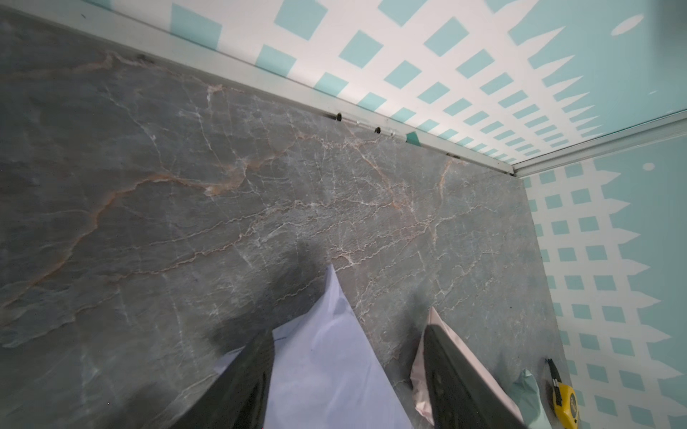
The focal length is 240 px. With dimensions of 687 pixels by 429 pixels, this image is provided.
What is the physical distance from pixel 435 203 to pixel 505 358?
0.791 feet

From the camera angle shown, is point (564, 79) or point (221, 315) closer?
point (221, 315)

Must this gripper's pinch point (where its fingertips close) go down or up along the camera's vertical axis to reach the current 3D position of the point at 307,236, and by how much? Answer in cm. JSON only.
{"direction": "up", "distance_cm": 3.0}

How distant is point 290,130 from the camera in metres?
0.19

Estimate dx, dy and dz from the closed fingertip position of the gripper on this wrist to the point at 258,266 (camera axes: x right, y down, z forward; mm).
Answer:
(-58, -15, 62)

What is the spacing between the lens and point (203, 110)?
15.6 centimetres

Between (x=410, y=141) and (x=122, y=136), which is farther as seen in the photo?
(x=410, y=141)

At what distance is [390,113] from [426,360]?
0.29 metres

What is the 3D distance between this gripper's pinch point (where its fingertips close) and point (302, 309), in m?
0.08

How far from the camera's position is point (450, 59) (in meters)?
0.24

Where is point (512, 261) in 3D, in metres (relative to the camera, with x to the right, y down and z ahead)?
(0.308, 0.093, 0.447)

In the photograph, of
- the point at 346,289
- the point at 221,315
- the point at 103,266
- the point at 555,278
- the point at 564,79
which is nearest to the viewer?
the point at 103,266

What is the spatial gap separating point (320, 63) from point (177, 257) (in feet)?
0.62

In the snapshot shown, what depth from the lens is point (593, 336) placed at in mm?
535

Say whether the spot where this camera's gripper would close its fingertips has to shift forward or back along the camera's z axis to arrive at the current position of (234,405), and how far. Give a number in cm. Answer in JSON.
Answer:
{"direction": "back", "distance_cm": 2.4}

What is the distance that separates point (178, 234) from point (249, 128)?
81 mm

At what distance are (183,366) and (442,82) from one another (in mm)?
325

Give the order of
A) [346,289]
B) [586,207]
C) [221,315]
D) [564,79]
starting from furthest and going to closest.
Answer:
[586,207] → [564,79] → [346,289] → [221,315]

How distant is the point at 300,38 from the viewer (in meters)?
0.20

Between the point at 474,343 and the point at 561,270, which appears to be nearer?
the point at 474,343

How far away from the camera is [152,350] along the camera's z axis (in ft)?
0.39

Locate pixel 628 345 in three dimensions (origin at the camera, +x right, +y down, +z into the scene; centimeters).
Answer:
(58.3, 26.6, 49.5)

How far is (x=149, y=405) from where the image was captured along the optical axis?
0.11 metres

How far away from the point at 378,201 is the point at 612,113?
48.5cm

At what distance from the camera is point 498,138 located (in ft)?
1.49

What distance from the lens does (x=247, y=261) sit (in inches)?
6.05

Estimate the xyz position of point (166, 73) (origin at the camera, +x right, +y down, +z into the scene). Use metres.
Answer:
(-0.111, -0.078, 0.147)
